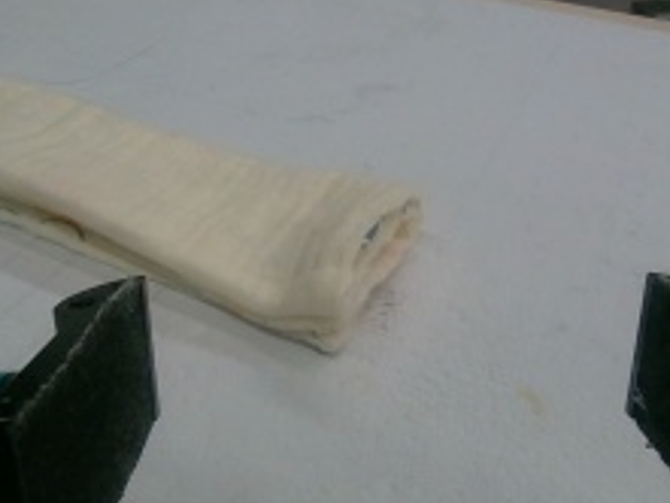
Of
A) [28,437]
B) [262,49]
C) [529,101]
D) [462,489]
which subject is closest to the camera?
[28,437]

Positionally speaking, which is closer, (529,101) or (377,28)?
(529,101)

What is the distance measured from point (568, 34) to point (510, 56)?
49mm

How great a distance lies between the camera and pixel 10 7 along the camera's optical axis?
427 mm

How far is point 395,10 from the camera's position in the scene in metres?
0.423

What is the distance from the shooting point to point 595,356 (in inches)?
8.04

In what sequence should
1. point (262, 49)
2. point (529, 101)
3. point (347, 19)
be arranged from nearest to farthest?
point (529, 101), point (262, 49), point (347, 19)

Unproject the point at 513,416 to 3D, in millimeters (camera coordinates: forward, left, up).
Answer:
(186, -51, -47)

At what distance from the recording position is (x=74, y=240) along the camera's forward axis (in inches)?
9.47

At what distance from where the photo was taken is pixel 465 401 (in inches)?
7.48

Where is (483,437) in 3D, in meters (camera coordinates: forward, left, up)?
(0.180, -0.041, -0.052)

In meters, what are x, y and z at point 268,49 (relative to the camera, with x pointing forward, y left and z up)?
(0.375, 0.037, 0.112)

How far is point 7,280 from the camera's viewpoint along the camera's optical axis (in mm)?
228

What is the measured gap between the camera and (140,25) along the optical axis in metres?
0.402

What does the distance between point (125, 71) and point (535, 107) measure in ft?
0.696

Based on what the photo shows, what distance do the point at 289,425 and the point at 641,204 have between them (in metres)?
0.173

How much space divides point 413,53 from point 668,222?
17.5 centimetres

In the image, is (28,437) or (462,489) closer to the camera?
(28,437)

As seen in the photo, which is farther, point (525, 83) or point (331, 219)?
point (525, 83)

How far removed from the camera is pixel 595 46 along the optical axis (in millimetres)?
383

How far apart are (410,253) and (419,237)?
0.033 ft

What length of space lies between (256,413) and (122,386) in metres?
0.101

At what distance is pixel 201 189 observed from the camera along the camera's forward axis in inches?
9.53
